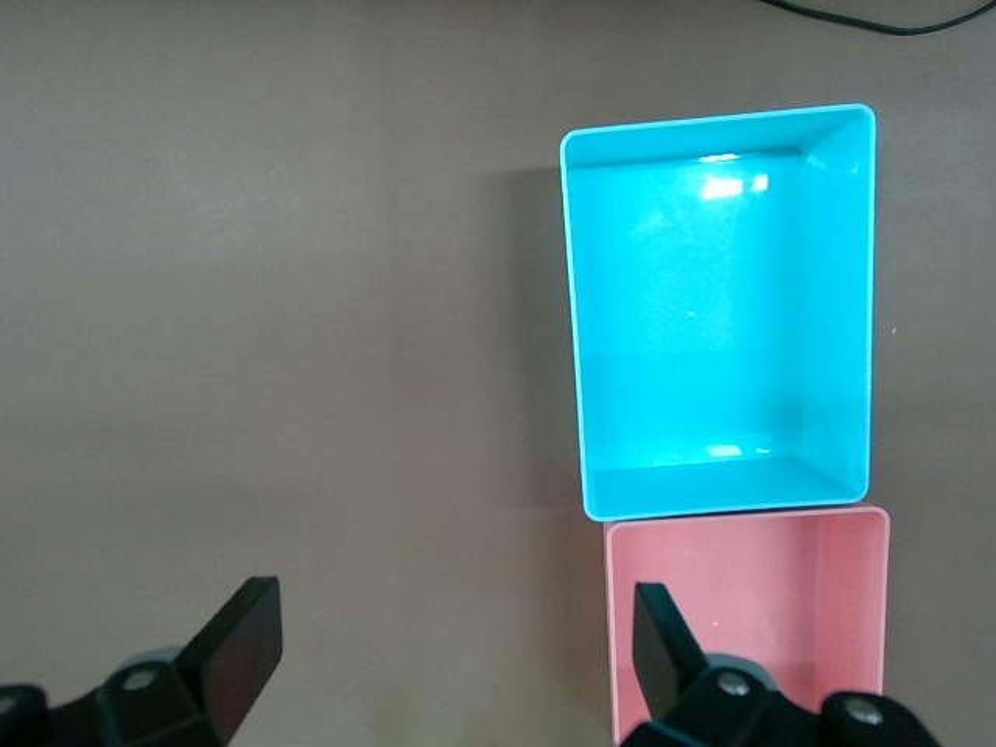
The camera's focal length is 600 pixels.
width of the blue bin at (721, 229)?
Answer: Best guess: 9.9in.
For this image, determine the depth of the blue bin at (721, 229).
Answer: About 22.4in from the camera.
